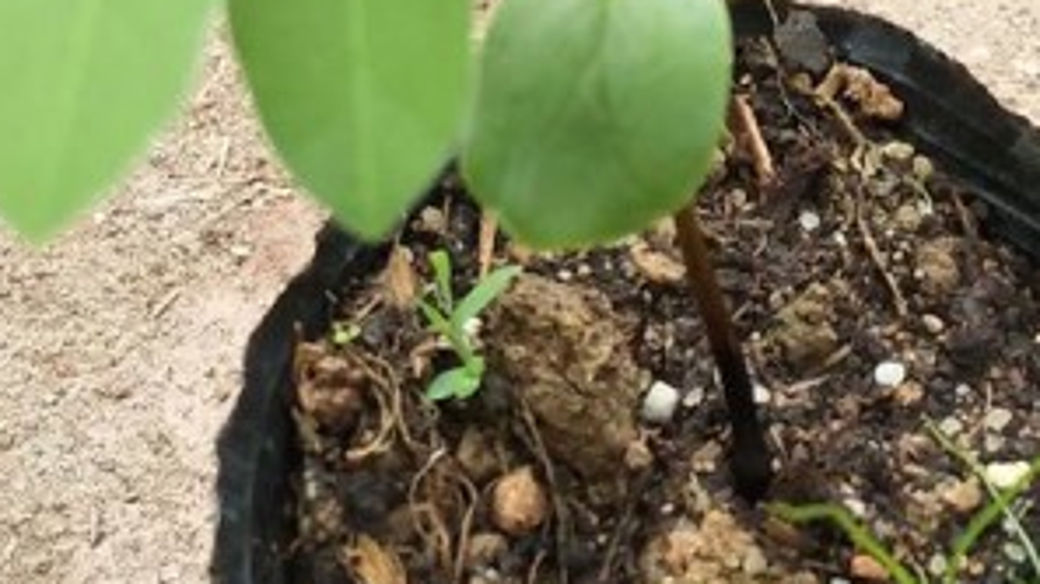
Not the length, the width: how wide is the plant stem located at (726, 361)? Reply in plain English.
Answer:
I'd estimate 0.003 metres.
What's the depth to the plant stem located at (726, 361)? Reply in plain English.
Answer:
Estimated at 0.377 metres.
